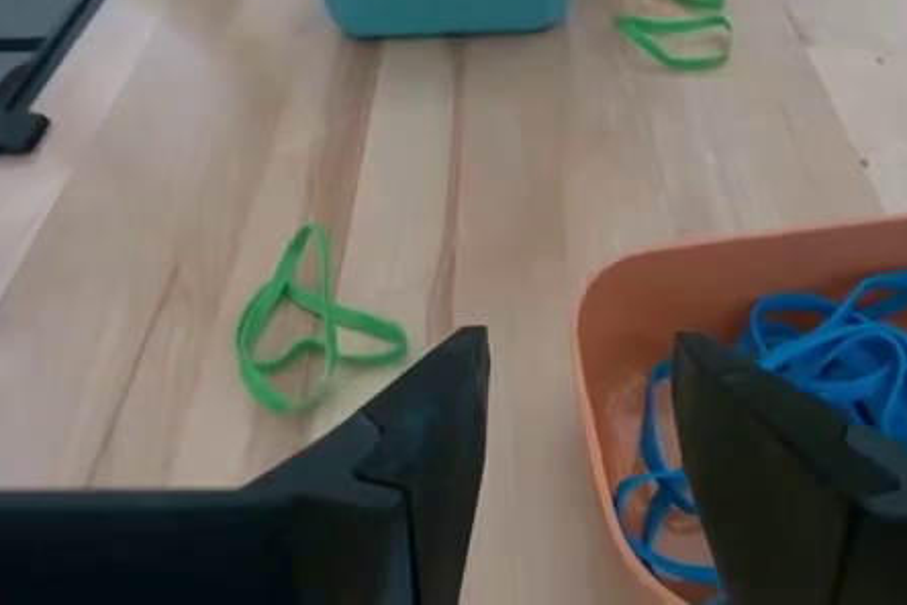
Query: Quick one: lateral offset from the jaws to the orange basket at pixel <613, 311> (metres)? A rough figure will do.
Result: 0.02 right
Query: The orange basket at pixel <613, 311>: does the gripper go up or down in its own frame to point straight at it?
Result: down
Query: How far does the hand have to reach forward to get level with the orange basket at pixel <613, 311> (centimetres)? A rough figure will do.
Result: 9
